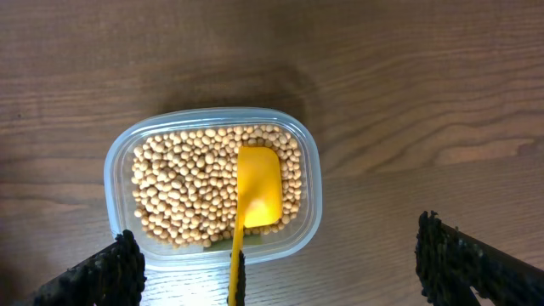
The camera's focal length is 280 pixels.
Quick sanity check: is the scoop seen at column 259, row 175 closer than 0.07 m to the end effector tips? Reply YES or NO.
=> NO.
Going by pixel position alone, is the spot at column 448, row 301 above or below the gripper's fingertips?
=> Below.
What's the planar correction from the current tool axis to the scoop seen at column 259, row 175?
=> Left by 0.008 m and down by 0.033 m.
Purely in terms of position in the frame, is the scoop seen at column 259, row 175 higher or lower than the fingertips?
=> Higher.
